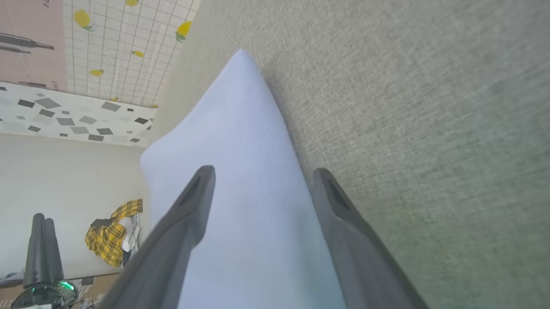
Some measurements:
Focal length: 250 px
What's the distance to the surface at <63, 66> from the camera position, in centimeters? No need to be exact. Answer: Measured from the camera, the surface at <63, 66> is 97 centimeters away.
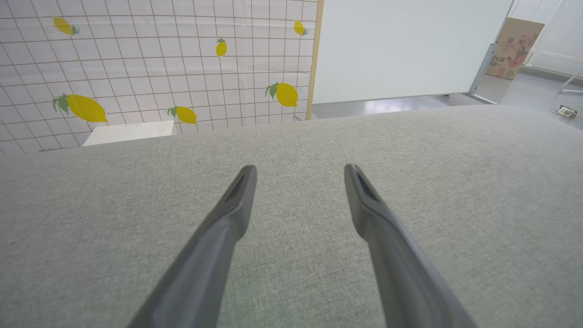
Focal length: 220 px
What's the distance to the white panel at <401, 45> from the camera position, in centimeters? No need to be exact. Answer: Measured from the camera, the white panel at <401, 45> is 101 centimeters away.
